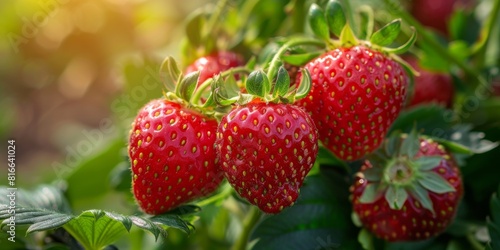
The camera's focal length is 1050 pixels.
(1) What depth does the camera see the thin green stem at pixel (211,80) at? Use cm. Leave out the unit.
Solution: 34.0
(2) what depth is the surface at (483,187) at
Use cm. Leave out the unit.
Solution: 40.6
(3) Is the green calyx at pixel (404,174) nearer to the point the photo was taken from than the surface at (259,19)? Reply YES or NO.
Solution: YES
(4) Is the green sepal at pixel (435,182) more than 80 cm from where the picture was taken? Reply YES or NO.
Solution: NO
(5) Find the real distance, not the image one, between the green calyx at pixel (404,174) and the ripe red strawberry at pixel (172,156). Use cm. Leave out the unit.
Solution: 8.1
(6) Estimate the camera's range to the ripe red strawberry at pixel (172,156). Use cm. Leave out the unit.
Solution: 33.5
